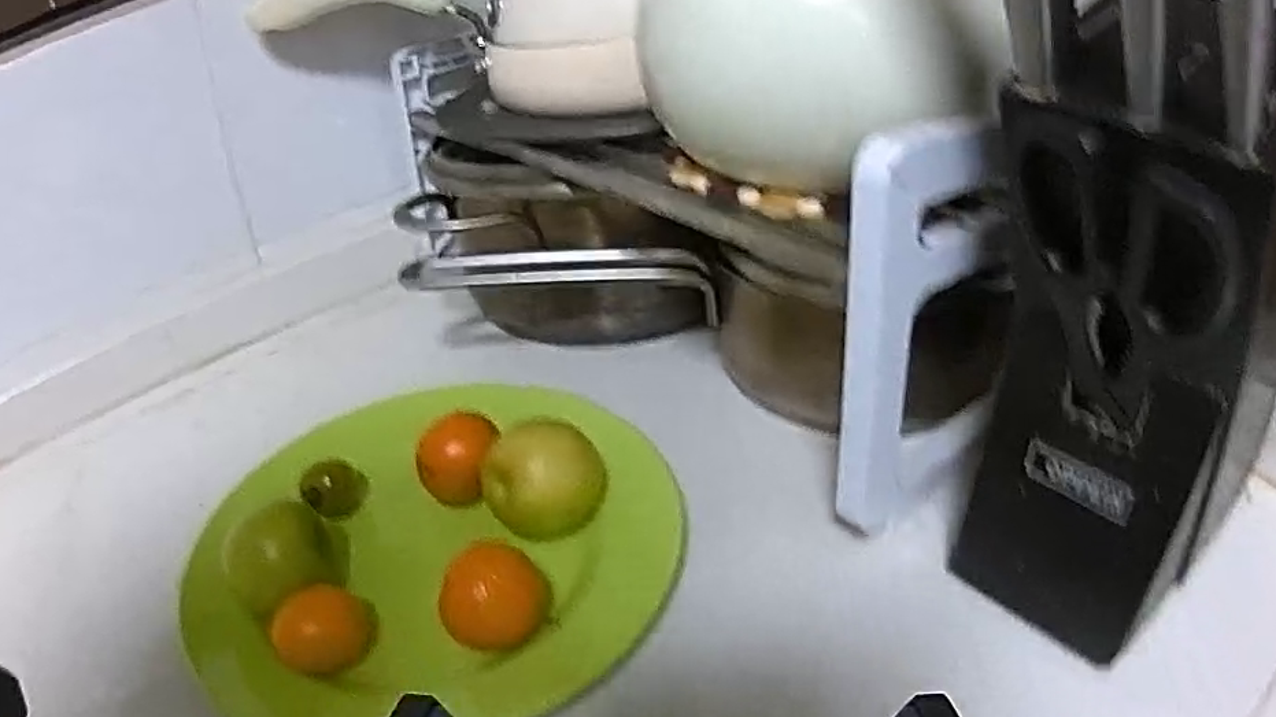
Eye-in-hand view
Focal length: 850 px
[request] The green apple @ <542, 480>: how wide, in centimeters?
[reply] 5.0 cm.
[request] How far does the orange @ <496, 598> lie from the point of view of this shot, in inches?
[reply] 11.5 in.
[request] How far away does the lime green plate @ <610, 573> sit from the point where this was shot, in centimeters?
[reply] 32.8 cm.
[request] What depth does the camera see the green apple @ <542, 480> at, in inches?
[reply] 13.2 in.
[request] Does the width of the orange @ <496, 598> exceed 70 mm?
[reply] Nope.
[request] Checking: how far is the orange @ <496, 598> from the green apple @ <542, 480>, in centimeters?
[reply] 6.0 cm.
